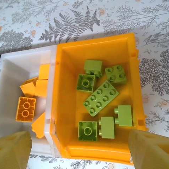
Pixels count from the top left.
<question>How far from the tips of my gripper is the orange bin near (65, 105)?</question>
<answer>5.0 inches.</answer>
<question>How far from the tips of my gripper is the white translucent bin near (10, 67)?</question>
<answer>9.2 inches.</answer>
